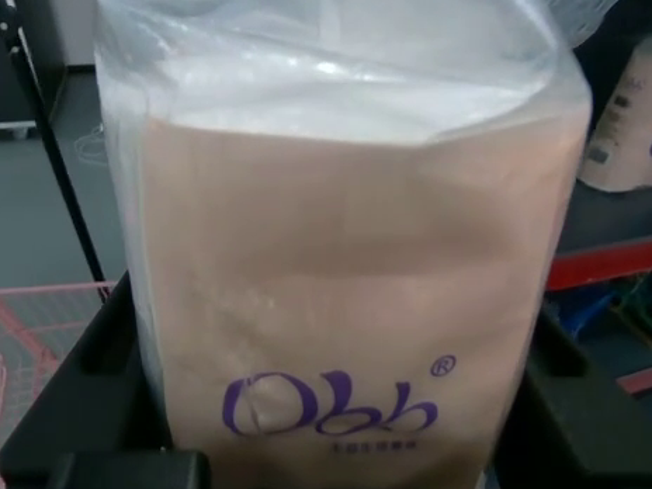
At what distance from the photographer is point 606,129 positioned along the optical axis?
0.699m

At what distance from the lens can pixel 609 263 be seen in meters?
0.618

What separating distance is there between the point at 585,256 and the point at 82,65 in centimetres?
324.3

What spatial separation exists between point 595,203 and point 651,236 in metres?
0.083

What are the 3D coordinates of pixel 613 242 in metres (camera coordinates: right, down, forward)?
(0.362, -0.002, 0.628)

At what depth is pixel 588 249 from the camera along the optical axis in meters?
0.608

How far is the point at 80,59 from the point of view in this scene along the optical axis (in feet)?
9.550

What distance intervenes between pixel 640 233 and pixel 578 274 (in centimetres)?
12.9

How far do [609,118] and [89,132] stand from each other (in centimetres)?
250.6

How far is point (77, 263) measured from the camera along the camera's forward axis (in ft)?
5.617

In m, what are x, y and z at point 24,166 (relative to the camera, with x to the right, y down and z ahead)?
(-1.461, -0.379, 2.123)

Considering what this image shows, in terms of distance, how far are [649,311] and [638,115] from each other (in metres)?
0.575

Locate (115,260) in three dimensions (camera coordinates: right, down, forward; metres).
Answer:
(-0.835, 0.065, 1.772)

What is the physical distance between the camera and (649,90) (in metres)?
0.644

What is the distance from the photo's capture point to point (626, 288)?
1.092 meters

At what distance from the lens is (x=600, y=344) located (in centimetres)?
106.4

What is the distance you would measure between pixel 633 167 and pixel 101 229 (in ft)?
6.014

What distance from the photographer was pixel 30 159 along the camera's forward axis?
2165 millimetres
